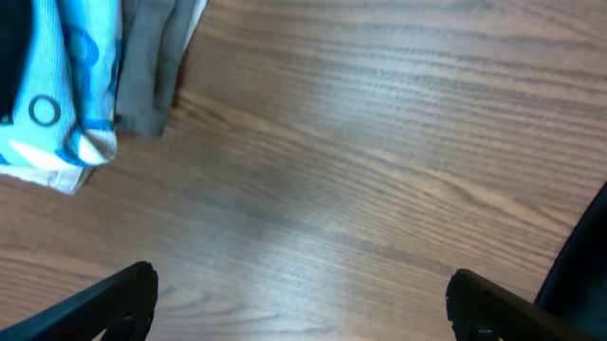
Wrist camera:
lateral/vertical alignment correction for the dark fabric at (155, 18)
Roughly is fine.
Left 8 cm, up 7 cm
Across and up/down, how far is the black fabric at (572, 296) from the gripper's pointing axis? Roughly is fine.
Right 23 cm, down 14 cm
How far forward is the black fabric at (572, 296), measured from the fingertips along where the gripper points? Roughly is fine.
Approx. 12 cm
